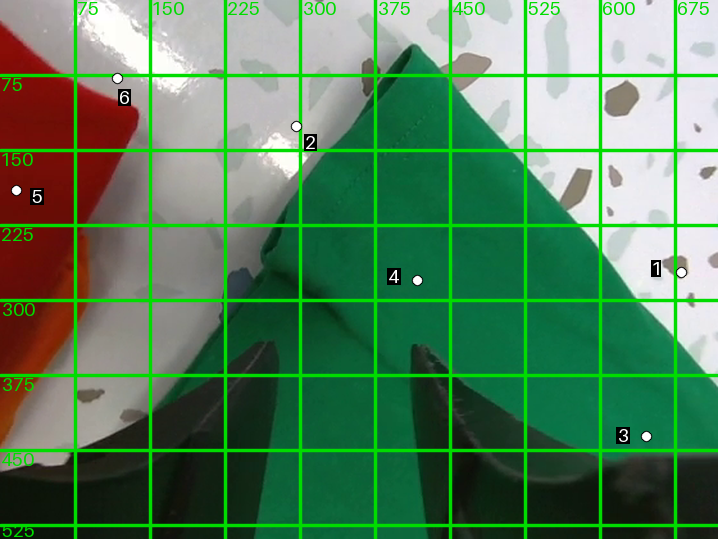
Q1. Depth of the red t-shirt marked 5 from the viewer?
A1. 4.4 inches.

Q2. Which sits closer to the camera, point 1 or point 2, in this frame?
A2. Point 2.

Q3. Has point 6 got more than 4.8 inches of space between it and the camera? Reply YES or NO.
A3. YES.

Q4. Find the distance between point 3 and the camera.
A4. 10.2 inches.

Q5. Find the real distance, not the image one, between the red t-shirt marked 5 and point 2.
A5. 3.5 inches.

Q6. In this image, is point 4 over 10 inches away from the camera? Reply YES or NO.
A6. NO.

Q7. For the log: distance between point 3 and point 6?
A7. 11.4 inches.

